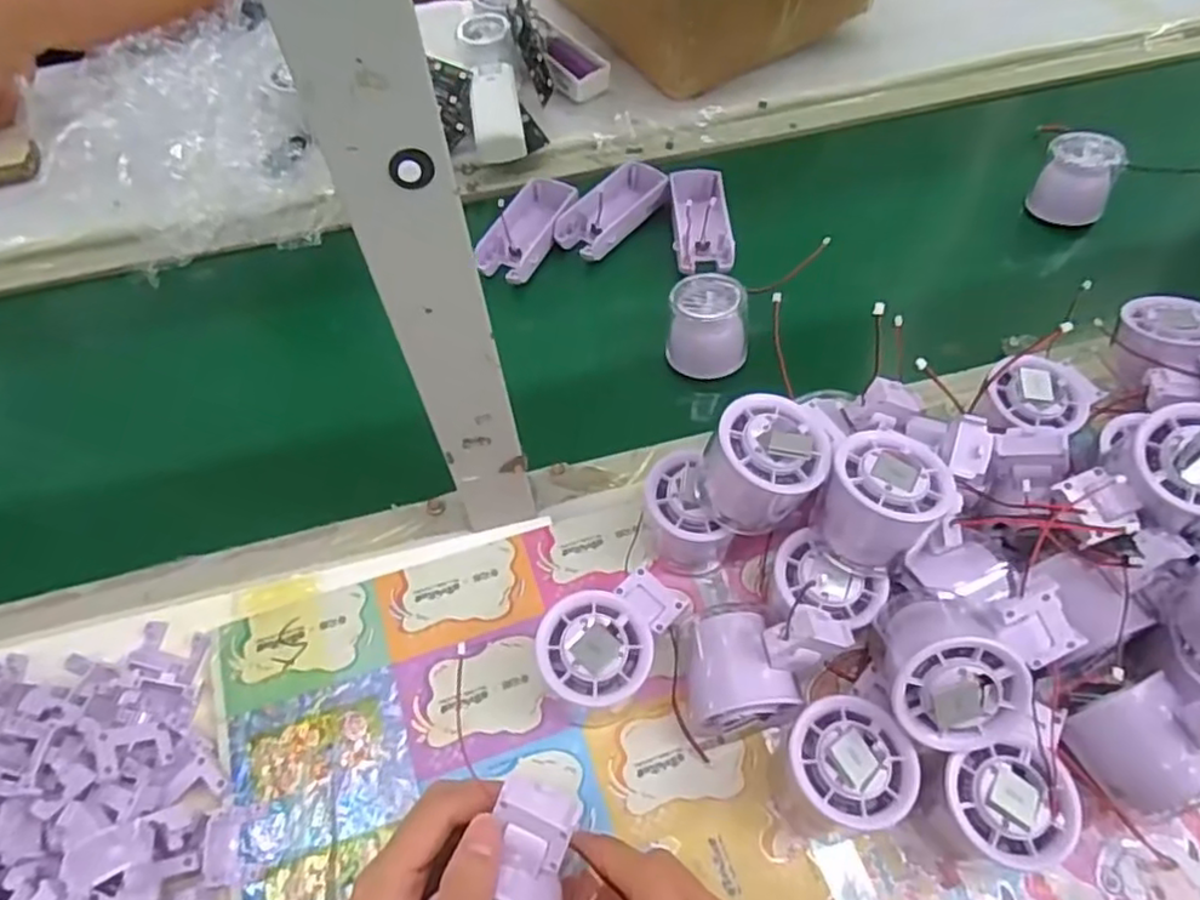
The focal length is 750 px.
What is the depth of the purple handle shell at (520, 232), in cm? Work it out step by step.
Edges: (560, 181), (489, 277)
Real size ≈ 10.2 cm
Size in the image = √((560 − 489)² + (277 − 181)²) = 119 px
Distance = focal length × real size ÷ size in the image = 750 × 10.2 ÷ 119 = 64.3 cm
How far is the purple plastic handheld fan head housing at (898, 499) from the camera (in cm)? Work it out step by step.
Edges: (818, 504), (962, 504)
Real size ≈ 7.5 cm
Size in the image = 962 − 818 = 144 px
Distance = focal length × real size ÷ size in the image = 750 × 7.5 ÷ 144 = 39.1 cm
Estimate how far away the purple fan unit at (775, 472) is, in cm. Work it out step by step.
Edges: (764, 393), (764, 532)
Real size ≈ 7.5 cm
Size in the image = 532 − 393 = 139 px
Distance = focal length × real size ÷ size in the image = 750 × 7.5 ÷ 139 = 40.5 cm
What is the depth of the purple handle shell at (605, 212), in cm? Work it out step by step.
Edges: (564, 250), (656, 168)
Real size ≈ 10.6 cm
Size in the image = √((656 − 564)² + (250 − 168)²) = 123 px
Distance = focal length × real size ÷ size in the image = 750 × 10.6 ÷ 123 = 64.6 cm
